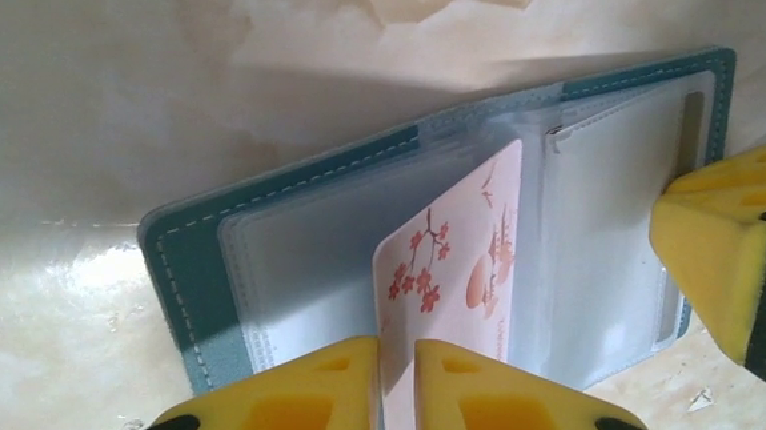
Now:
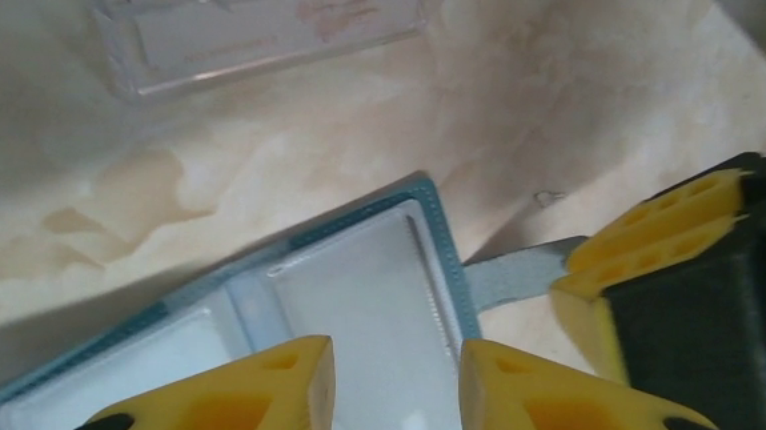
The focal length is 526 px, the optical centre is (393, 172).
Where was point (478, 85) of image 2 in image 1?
out of view
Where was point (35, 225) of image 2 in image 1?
out of view
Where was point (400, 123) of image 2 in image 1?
out of view
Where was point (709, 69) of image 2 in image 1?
out of view
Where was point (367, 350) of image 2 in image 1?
[609, 241]
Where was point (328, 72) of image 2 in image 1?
out of view
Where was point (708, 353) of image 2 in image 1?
out of view
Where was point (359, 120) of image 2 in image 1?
out of view
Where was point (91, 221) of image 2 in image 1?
out of view
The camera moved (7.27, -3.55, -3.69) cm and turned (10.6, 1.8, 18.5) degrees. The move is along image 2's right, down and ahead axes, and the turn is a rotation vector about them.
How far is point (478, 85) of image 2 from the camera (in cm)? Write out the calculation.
Match in image 1: out of view, so can't triangulate
Depth ≈ 20.6 cm
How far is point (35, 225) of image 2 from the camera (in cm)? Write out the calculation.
Match in image 1: out of view, so can't triangulate
Depth ≈ 14.3 cm
